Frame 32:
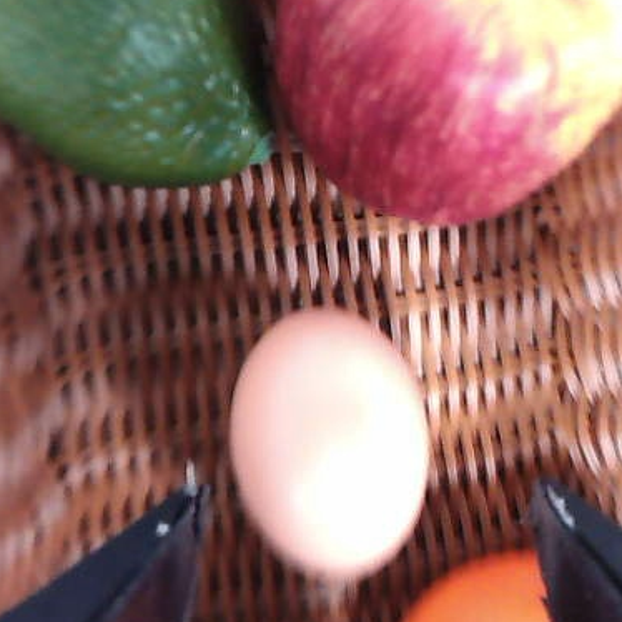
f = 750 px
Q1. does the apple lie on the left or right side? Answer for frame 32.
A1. right

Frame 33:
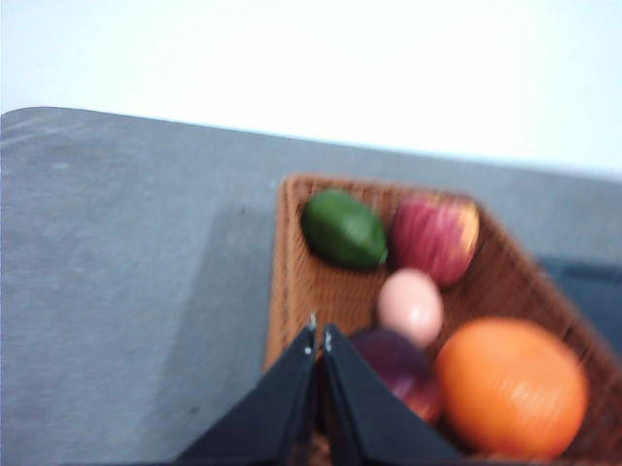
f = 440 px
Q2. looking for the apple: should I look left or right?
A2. right

